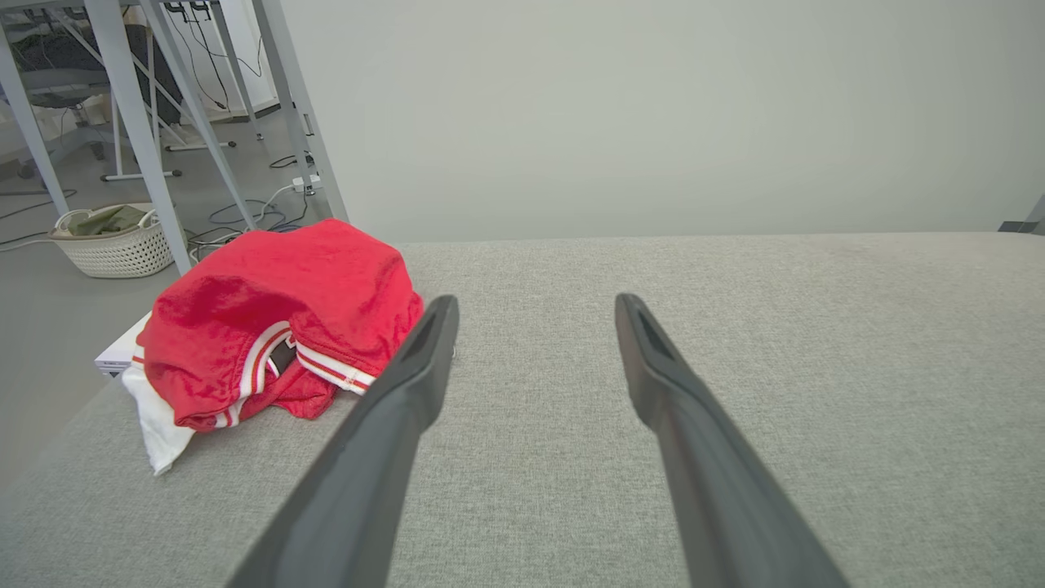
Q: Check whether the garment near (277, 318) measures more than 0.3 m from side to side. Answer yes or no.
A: No.
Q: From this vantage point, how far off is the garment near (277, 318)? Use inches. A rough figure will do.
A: The garment near (277, 318) sits about 11 in away.
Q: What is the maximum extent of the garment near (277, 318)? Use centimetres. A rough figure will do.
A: It's about 23 cm long.
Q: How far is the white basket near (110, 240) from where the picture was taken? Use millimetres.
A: 1005 mm or so.
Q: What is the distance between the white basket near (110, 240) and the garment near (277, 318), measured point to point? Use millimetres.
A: ~1178 mm
